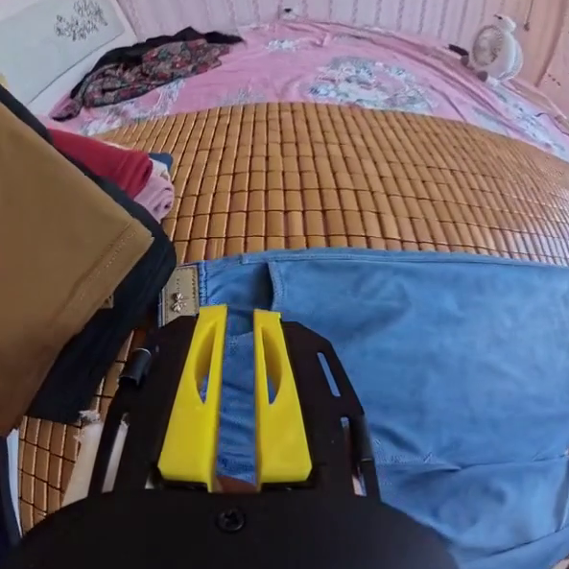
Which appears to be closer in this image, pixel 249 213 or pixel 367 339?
pixel 367 339

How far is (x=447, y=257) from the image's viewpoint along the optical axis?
1.116 feet

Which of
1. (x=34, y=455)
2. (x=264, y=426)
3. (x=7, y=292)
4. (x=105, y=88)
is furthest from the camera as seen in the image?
(x=105, y=88)

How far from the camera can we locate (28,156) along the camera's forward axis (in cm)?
13.3

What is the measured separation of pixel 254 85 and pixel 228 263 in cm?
56.2

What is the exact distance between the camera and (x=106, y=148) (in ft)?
0.779

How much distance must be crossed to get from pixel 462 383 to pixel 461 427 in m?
0.049

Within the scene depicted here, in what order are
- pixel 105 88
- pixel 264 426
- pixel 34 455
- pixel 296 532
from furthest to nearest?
1. pixel 105 88
2. pixel 34 455
3. pixel 264 426
4. pixel 296 532

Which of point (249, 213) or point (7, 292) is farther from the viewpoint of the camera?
point (249, 213)

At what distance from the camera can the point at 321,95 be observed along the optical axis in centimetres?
56.9

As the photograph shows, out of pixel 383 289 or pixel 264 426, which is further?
pixel 383 289

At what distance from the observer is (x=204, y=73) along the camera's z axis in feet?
2.183

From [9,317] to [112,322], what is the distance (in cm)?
9.7

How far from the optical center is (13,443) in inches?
7.57

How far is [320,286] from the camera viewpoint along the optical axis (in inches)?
12.13

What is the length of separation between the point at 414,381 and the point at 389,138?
17.75 inches

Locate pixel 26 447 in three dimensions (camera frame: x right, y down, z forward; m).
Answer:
(-0.335, 0.213, 0.204)

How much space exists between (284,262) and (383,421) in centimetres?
20.5

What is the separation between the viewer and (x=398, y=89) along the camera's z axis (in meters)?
0.614

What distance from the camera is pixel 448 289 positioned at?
31.6 cm

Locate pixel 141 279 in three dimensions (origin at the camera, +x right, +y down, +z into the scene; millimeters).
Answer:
(-134, -6, 231)

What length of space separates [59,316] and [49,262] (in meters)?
0.043

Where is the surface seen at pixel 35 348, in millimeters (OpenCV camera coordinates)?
(-200, 49, 153)
